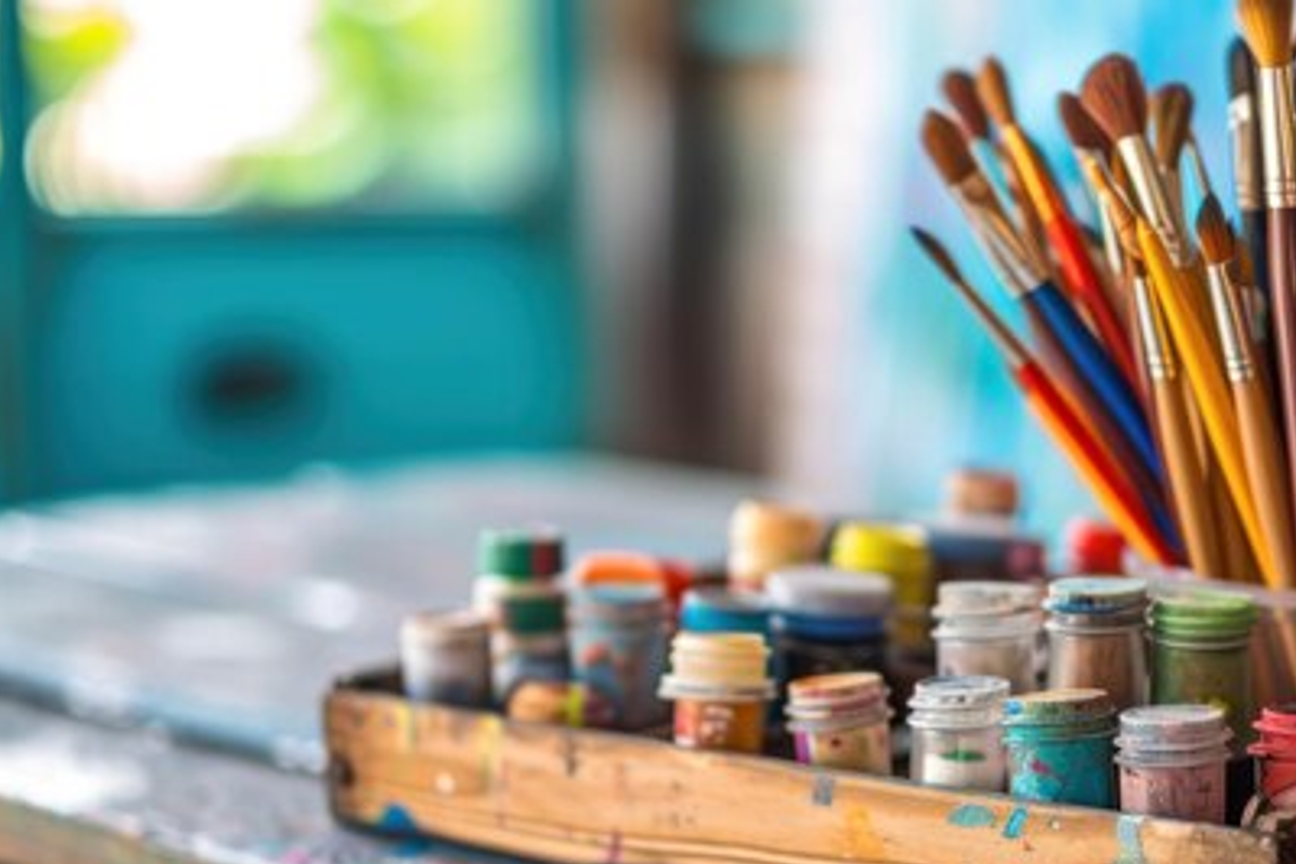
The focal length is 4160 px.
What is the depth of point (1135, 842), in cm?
114.7
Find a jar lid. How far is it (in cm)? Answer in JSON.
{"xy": [829, 592], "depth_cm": 130.5}
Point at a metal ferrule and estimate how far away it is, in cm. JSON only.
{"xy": [1278, 138], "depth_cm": 121.8}
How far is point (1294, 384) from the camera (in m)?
1.229
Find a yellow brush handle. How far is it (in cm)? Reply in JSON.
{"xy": [1203, 381], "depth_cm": 123.5}
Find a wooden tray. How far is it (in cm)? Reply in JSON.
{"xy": [1047, 849], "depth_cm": 116.5}
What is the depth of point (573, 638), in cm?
132.8
